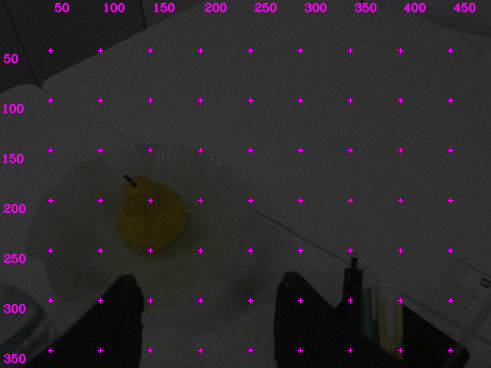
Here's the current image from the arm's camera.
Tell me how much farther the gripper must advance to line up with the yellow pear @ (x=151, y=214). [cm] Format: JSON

{"answer_cm": 27.8}

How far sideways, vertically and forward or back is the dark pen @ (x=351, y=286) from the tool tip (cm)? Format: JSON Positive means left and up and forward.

{"left_cm": -9.6, "up_cm": -9.6, "forward_cm": 12.8}

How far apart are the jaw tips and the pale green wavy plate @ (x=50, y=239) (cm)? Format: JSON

{"answer_cm": 35.1}

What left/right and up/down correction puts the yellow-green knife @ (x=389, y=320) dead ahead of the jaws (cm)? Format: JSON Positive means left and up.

{"left_cm": -12.2, "up_cm": -11.9}

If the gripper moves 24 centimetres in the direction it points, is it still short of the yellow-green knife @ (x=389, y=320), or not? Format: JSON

{"answer": false}

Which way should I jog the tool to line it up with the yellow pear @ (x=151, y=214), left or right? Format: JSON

{"answer": "left"}

